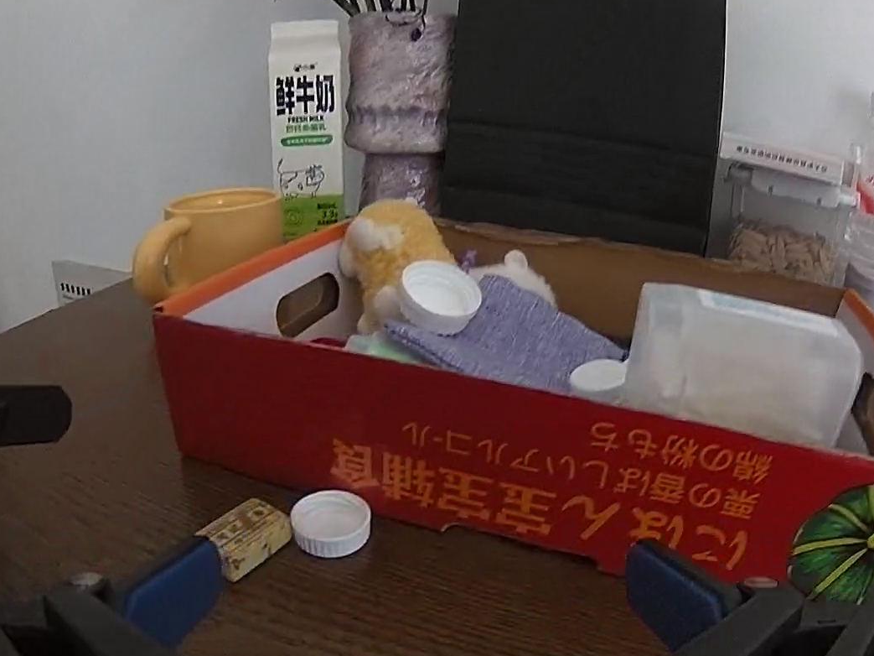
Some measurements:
For someone facing the camera, would it be right to tell them the purple cloth pouch is on their right compared to the white bottle cap near (x=333, y=522)?
Answer:
no
If the photo were cut vertically halfway between the purple cloth pouch and the white bottle cap near (x=333, y=522), would the white bottle cap near (x=333, y=522) be on the left or right piece?
Answer:
left
To bring the camera into contact with one of the yellow plush toy or the white bottle cap near (x=333, y=522), which needs more travel?
Answer:
the yellow plush toy
